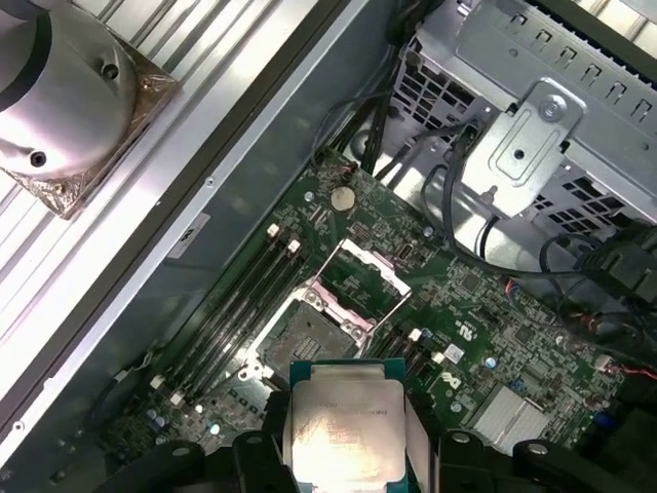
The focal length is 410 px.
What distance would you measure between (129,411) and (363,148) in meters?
0.288

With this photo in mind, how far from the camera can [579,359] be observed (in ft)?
1.052

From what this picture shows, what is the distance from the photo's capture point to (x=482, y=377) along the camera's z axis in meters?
0.318

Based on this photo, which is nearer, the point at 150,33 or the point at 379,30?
the point at 379,30

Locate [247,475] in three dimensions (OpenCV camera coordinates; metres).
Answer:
(-0.019, 0.053, 0.096)

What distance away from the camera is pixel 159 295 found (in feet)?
0.809

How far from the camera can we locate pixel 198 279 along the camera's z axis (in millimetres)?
293

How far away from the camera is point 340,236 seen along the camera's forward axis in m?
0.331

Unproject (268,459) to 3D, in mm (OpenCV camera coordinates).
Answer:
(-14, 52, 102)

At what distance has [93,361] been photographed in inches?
8.89

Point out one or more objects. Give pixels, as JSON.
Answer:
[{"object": "cpu cover", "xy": [375, 265]}]

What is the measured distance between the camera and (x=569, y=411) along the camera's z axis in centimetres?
31.8

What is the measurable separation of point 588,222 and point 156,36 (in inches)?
15.82

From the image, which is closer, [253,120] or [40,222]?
[253,120]

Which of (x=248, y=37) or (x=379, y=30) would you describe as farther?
(x=248, y=37)

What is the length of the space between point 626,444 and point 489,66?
272mm

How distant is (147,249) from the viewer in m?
0.183

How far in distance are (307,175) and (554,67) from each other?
0.187 meters
